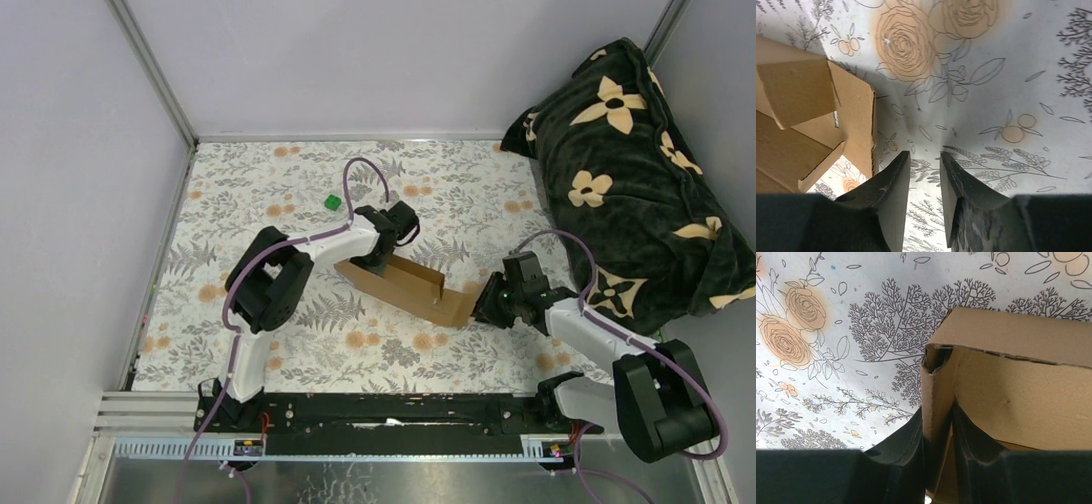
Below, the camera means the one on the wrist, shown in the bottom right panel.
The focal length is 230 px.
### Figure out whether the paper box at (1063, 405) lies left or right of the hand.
Right.

